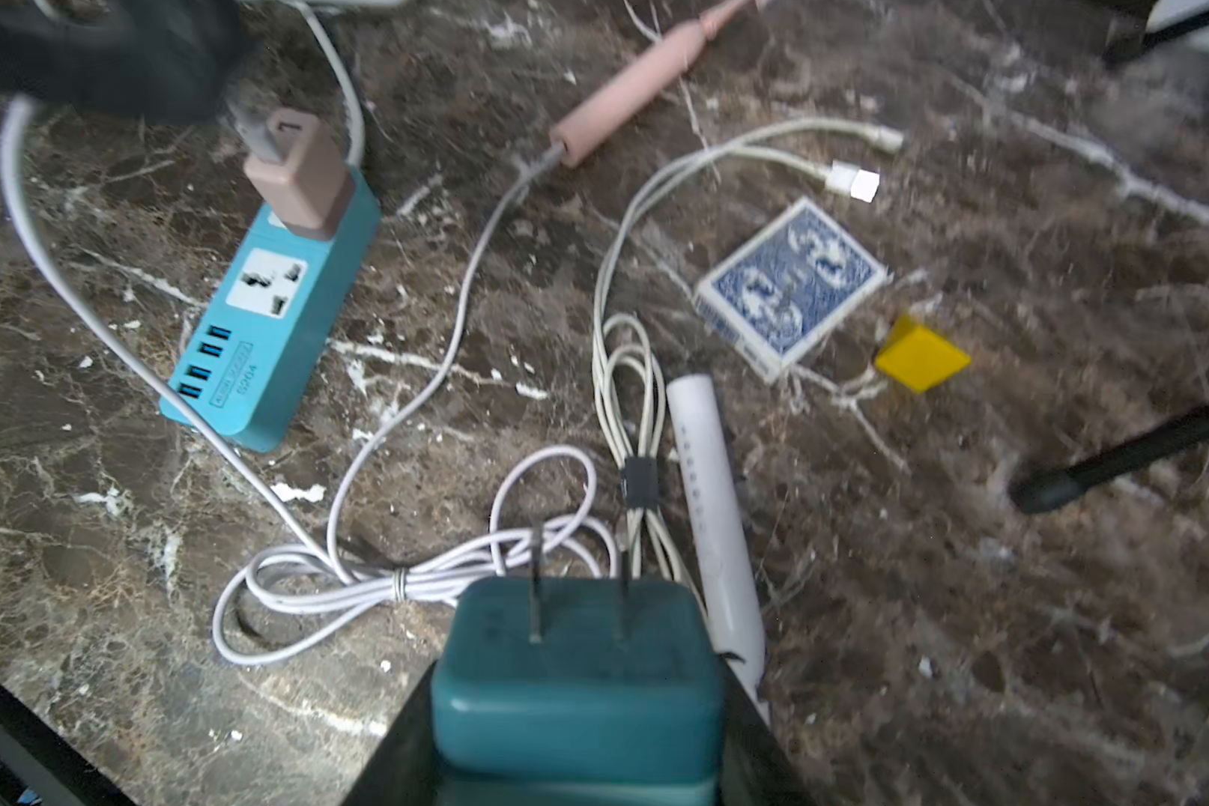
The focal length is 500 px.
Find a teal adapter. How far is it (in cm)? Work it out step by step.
Position in the image: (577, 717)
Endpoints: (432, 704), (723, 704)
Apparent span = 723 - 432 = 291 px
True span ≈ 3.9 cm
Distance = focal length · true span / apparent span = 500 · 3.9 / 291 = 6.7 cm
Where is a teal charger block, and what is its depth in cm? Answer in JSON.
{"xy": [258, 343], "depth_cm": 26.0}
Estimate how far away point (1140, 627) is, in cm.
24.9
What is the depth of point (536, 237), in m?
0.316
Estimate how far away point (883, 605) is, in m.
0.251
